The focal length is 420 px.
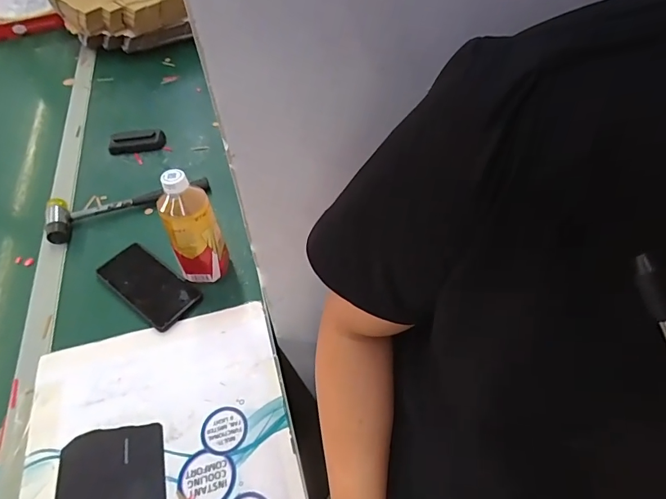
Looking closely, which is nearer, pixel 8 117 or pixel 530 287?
pixel 530 287

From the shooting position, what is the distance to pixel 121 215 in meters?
0.72

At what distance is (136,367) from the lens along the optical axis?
0.56 metres

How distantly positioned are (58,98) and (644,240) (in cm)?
154.5

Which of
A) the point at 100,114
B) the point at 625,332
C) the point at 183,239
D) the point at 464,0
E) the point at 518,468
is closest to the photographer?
the point at 625,332

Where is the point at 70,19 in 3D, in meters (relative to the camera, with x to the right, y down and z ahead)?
(-0.661, -0.579, 1.044)

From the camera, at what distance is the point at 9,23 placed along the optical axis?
1.15m

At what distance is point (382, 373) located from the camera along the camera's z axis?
0.38 metres

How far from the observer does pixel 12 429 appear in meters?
0.52

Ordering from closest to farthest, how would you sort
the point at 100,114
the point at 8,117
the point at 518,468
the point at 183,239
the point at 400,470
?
the point at 518,468
the point at 400,470
the point at 183,239
the point at 100,114
the point at 8,117

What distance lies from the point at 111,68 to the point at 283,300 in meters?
0.89

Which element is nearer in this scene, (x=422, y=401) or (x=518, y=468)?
(x=518, y=468)

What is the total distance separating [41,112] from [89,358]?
1046 millimetres

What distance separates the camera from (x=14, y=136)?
1184 millimetres

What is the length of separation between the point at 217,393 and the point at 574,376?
1.398ft

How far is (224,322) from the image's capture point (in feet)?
1.97

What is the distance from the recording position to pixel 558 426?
26.2cm

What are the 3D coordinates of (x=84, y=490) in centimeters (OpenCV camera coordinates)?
(-28.1, 27.3, 47.0)

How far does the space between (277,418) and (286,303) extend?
14.4 centimetres

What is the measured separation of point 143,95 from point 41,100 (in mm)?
525

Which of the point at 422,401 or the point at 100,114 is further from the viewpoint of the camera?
the point at 100,114

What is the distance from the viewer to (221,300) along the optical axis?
2.052 feet

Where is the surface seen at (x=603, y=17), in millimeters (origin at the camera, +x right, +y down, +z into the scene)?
(128, -109, 196)
